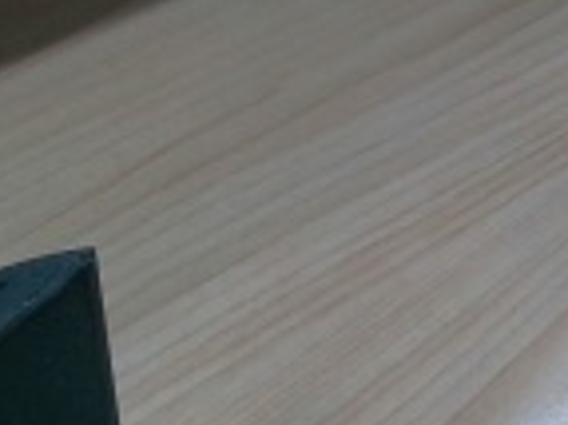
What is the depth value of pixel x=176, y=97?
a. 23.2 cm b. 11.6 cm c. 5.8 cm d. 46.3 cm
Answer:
a.
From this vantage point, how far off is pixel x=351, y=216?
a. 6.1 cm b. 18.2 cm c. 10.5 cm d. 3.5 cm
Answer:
b.
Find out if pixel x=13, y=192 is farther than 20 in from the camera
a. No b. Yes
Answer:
a.
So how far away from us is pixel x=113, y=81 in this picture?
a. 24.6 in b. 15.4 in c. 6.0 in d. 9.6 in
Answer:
d.
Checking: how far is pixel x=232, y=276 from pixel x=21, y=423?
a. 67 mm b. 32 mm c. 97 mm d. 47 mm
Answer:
c.
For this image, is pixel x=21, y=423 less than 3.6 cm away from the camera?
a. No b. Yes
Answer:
a.
